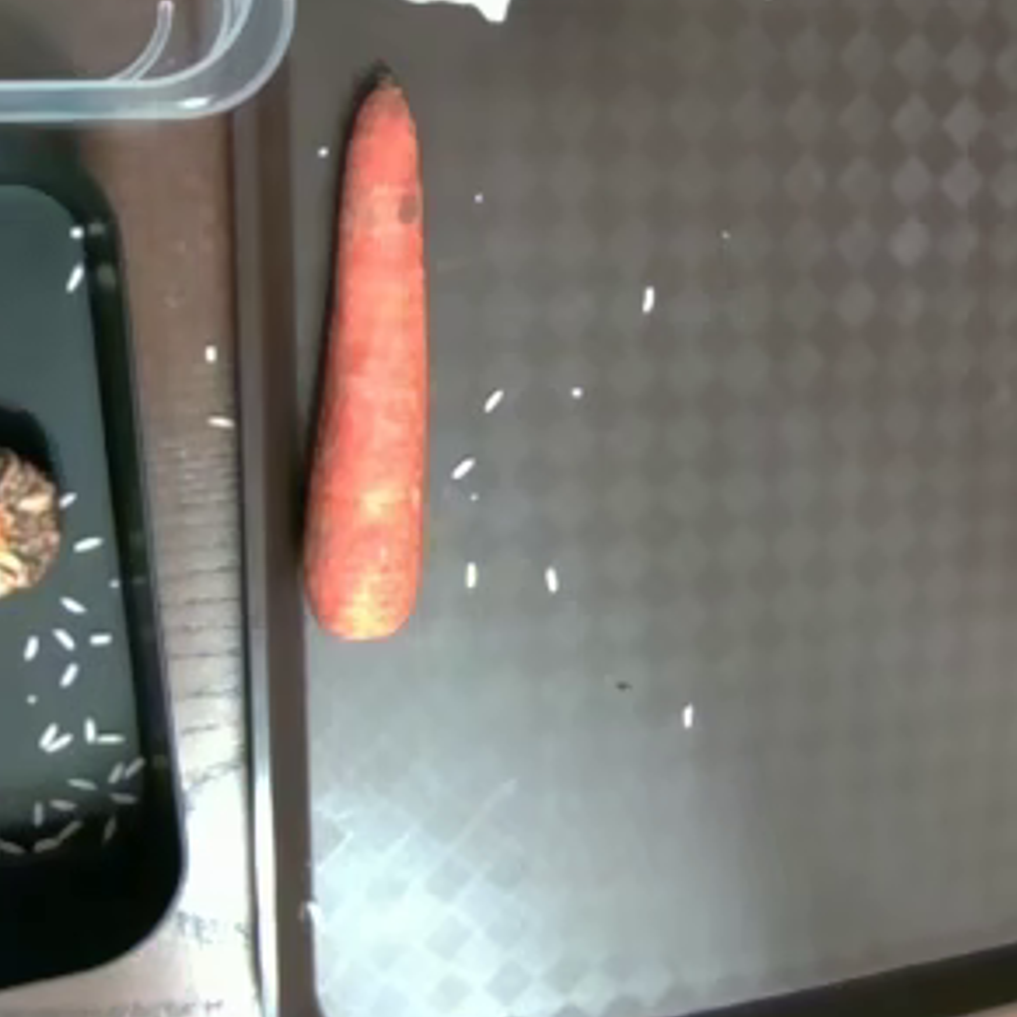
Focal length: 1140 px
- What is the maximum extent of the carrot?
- 14 centimeters
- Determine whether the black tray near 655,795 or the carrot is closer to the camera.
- the carrot
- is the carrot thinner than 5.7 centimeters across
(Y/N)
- Y
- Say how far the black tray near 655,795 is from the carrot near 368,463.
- 14 centimeters
